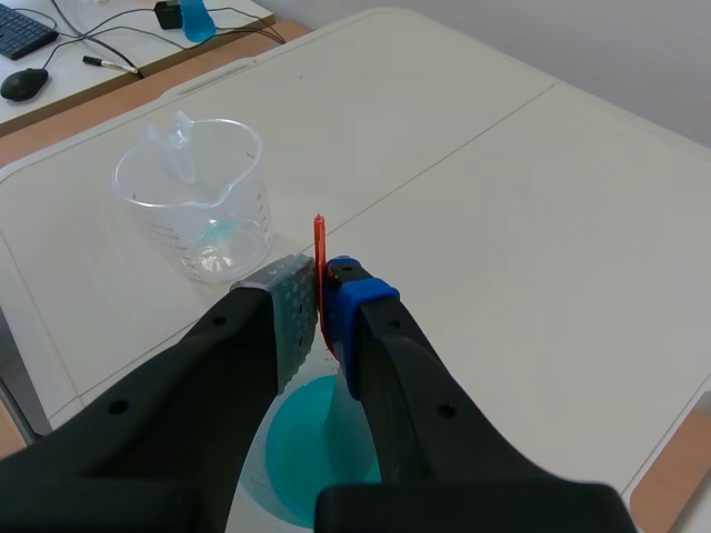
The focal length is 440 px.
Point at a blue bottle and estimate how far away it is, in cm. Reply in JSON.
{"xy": [198, 27], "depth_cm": 93.8}
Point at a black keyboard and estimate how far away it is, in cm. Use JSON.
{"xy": [23, 33], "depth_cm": 95.3}
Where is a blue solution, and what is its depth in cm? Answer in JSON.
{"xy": [300, 465], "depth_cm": 23.5}
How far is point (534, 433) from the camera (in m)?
0.26
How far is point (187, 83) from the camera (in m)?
0.50
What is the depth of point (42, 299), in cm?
31.8
